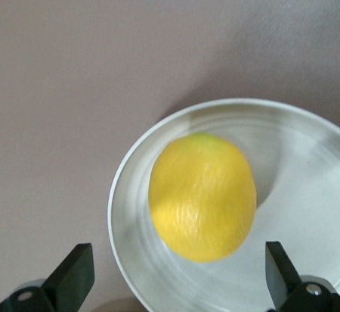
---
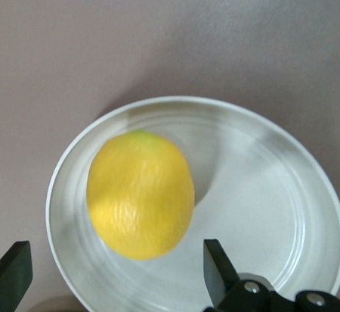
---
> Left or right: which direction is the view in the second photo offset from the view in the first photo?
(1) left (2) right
2
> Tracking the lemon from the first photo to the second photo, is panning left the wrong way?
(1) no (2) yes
1
